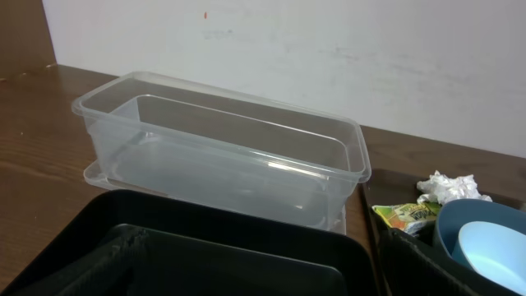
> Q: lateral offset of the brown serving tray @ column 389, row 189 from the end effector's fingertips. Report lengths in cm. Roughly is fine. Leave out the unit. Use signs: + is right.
19
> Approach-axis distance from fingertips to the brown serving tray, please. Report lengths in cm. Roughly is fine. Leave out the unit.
27
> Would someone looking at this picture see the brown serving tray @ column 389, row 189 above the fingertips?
yes
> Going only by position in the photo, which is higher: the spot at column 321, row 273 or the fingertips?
the fingertips
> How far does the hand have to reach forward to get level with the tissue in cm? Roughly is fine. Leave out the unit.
26
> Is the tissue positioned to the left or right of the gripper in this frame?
right
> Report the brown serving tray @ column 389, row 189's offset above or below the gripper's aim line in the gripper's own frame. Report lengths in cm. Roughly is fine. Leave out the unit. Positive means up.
-17
